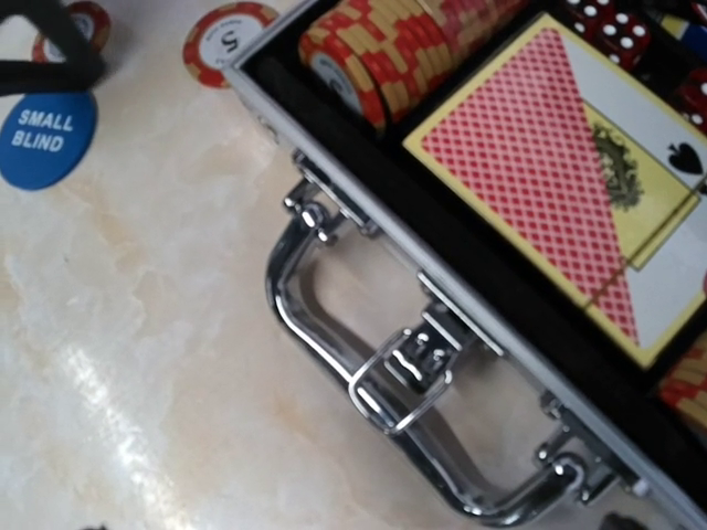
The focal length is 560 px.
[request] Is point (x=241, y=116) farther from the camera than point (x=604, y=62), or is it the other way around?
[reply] point (x=241, y=116)
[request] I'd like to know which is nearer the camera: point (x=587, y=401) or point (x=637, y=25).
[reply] point (x=587, y=401)
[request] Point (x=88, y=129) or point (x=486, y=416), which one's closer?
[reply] point (x=486, y=416)
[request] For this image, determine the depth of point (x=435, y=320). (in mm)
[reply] 138
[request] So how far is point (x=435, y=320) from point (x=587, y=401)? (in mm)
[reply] 41
